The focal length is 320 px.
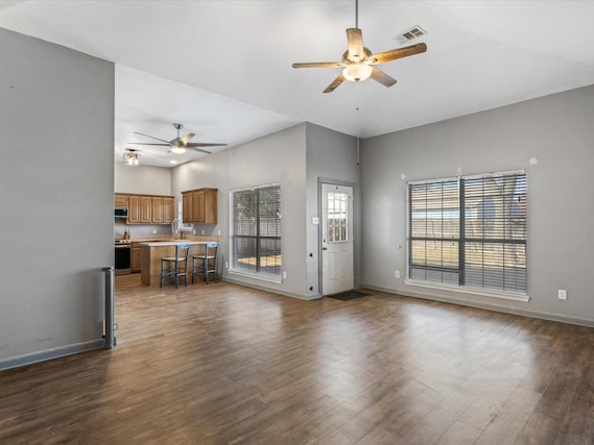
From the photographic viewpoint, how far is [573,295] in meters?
4.34

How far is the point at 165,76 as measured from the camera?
13.0 ft

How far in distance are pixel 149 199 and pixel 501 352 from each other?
9.04 meters

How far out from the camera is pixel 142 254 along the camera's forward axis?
7.33 m

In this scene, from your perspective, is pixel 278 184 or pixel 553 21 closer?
pixel 553 21

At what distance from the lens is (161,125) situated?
584 centimetres

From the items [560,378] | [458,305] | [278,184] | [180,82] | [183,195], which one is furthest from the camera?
[183,195]

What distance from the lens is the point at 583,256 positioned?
4278 millimetres

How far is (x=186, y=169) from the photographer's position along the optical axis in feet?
29.9

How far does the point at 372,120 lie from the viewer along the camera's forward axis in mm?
5687

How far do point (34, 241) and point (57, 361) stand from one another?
1.20 metres

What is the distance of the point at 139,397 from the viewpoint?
95.8 inches

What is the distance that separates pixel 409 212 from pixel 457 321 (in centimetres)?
224

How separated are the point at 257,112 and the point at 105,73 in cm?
226

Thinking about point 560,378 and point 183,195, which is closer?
point 560,378

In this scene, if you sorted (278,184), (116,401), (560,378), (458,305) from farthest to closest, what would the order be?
(278,184) > (458,305) > (560,378) > (116,401)

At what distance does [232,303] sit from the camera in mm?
5395

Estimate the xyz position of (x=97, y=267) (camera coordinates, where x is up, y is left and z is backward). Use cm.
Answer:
(-50, 220, -349)

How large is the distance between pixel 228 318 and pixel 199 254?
3710mm

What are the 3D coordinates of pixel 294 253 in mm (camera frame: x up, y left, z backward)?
(-580, 44, -5934)

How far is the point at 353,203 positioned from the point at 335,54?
3.45m

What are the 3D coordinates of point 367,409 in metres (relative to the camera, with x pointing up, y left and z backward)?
(-1.35, -0.51, -2.32)

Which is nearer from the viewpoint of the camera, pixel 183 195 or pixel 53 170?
pixel 53 170
